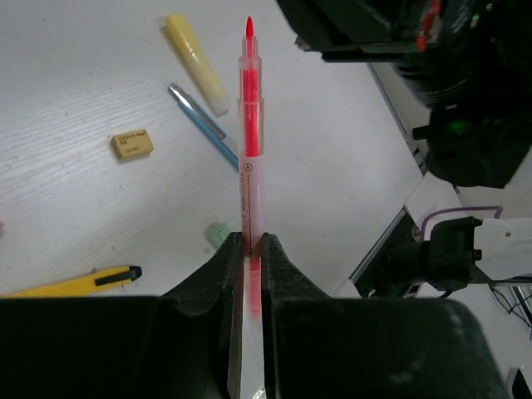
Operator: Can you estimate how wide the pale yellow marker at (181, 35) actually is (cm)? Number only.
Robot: 2.4
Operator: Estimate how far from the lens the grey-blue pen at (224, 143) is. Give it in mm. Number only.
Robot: 381
